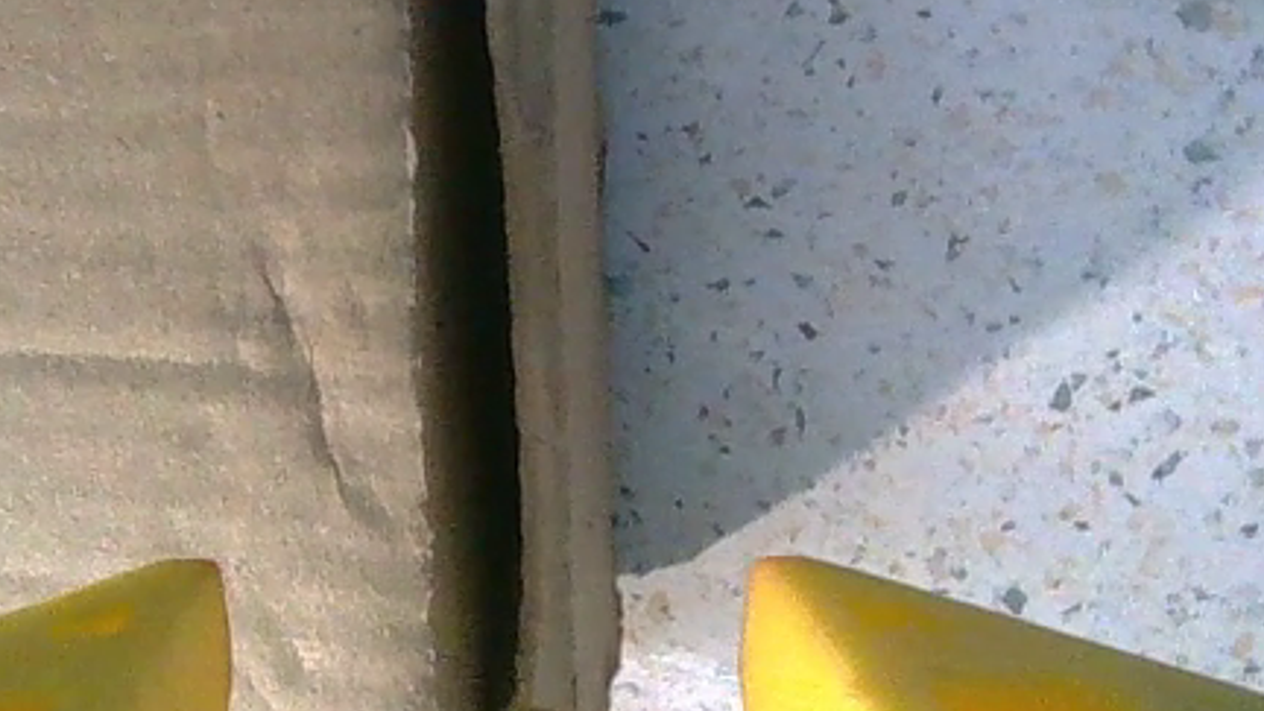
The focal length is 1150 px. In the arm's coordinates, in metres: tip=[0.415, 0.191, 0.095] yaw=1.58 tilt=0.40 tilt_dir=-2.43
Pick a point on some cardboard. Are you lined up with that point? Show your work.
Cardboard: at (36, 182)
Going straight down, the gripper lands at: (607, 374)
Error right in the picture ≈ -0.094 m
Error up in the picture ≈ 0.022 m
Picture right, in the arm's axes = (cos(yaw), sin(yaw)) = (cos(1.58), sin(1.58)) = (-0.009, 1.000)
Picture up, in the arm's axes = (-sin(yaw), cos(yaw)) = (-1.000, -0.009)
Move = error right × picture right + error up × picture up = -0.094 × (-0.009, 1.000) + 0.022 × (-1.000, -0.009) = (-0.021, -0.094) m
Target = tip + move = (0.415, 0.191) + (-0.021, -0.094) = (0.394, 0.097) m
Length of the move = √((-0.021)² + (-0.094)²) = 0.096 m
Lined up (within 0.02 m)? 0.096 ≥ 0.02, so no
